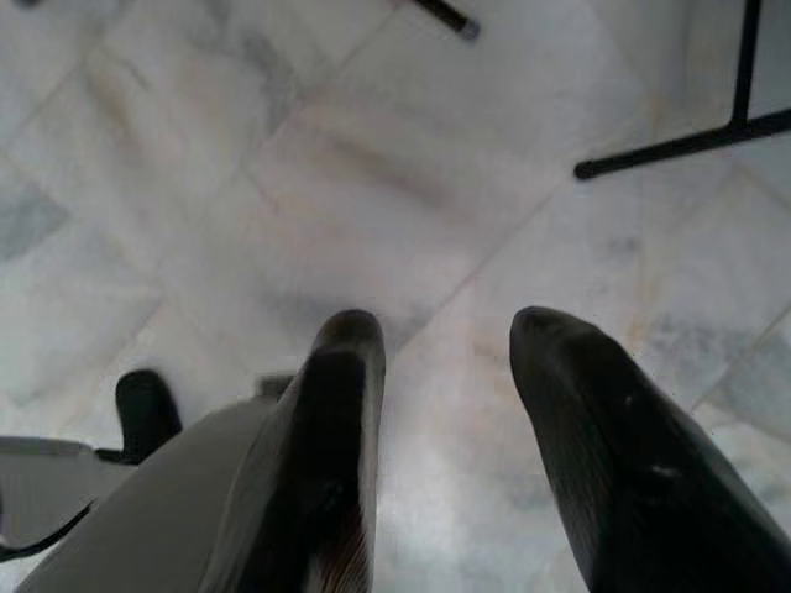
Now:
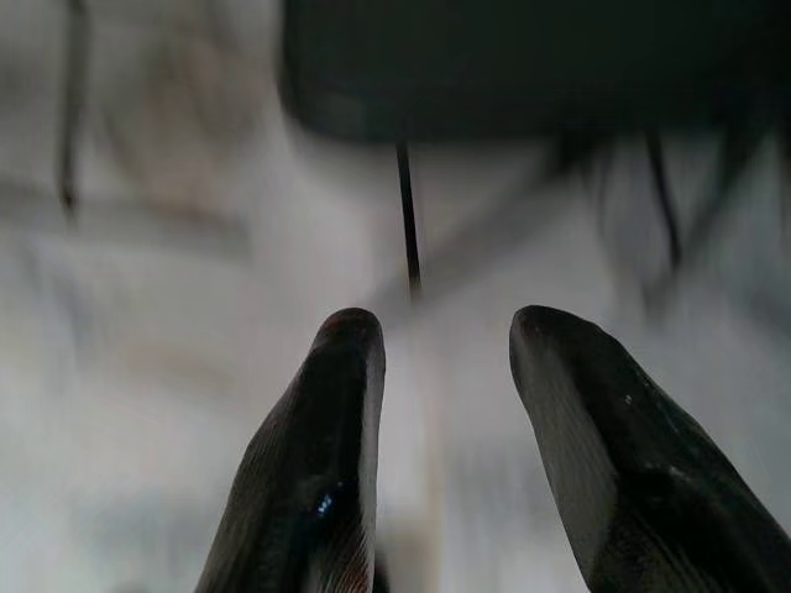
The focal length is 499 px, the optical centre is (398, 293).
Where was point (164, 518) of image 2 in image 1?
hidden
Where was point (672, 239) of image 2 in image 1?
out of view
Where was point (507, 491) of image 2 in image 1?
[709, 365]
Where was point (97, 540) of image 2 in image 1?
[296, 329]
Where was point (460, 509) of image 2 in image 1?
[658, 372]
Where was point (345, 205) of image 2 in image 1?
[589, 23]
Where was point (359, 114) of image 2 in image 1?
out of view
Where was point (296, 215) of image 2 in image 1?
[529, 23]
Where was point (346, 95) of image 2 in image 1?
out of view
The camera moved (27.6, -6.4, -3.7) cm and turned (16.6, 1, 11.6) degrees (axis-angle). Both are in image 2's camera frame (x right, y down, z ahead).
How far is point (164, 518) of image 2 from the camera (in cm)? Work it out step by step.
Match in image 1: hidden, so can't triangulate
Depth ≈ 64.3 cm
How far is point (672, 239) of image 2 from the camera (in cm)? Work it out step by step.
Match in image 1: out of view, so can't triangulate
Depth ≈ 78.1 cm
